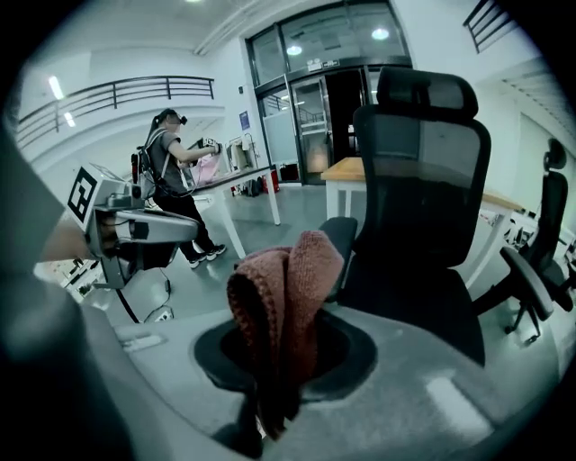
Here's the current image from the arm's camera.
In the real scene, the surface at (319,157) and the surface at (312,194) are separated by 0.93 m, point to point.
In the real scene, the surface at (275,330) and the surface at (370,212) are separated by 0.49 m, point to point.
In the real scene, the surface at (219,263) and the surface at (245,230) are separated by 0.64 m, point to point.
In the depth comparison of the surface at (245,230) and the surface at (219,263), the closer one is the surface at (219,263).
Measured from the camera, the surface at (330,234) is 0.28 m away.
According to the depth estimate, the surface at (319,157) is 2.77 m from the camera.
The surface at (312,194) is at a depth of 2.66 m.
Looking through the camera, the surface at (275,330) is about 0.07 m away.
